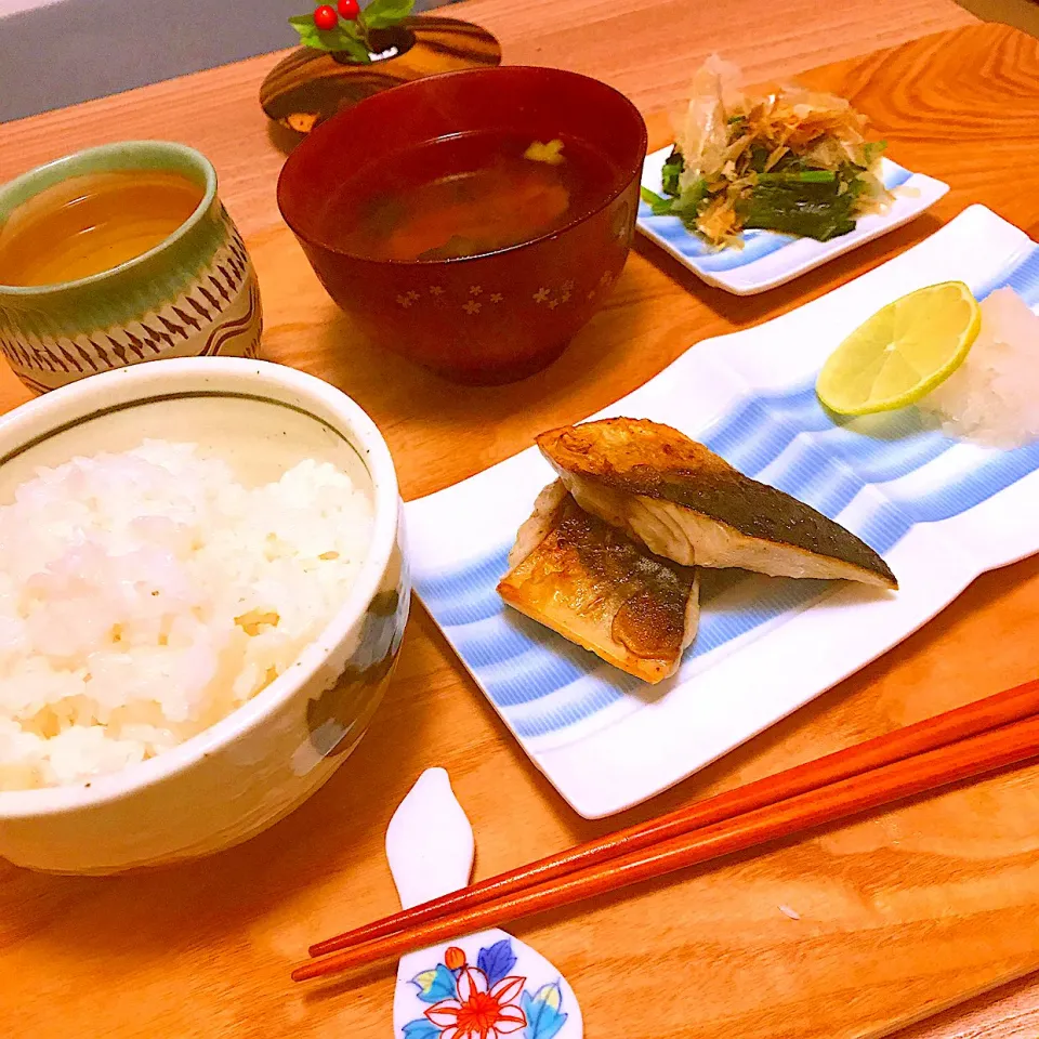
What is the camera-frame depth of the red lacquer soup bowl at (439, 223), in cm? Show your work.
Edge pixels: (277, 204), (638, 204)
True span across the view ~ 11.0 cm
Span in pixels = 638 - 277 = 361 px
Focal length ~ 1320 px
Depth = focal length * true span / span in pixels = 1320 * 11.0 / 361 = 40.2 cm
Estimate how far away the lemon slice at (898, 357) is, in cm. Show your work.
Edge pixels: (828, 412), (974, 296)
True span across the view ~ 5.6 cm
Span in pixels = sqrt((974 - 828)**2 + (412 - 296)**2) = 186 px
Depth = focal length * true span / span in pixels = 1320 * 5.6 / 186 = 39.7 cm
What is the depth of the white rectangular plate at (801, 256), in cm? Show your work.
Edge pixels: (642, 172), (948, 190)
True span across the view ~ 10.5 cm
Span in pixels = sqrt((948 - 642)**2 + (190 - 172)**2) = 307 px
Depth = focal length * true span / span in pixels = 1320 * 10.5 / 307 = 45.1 cm
